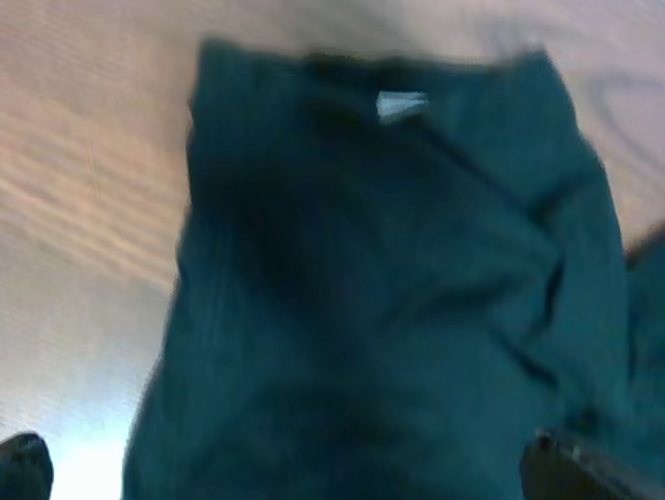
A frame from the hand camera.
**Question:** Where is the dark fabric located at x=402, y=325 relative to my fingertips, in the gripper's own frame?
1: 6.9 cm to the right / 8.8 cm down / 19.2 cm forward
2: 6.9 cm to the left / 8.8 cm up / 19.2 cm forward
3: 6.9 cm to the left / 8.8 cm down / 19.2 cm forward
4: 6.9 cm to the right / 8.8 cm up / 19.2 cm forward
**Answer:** 1

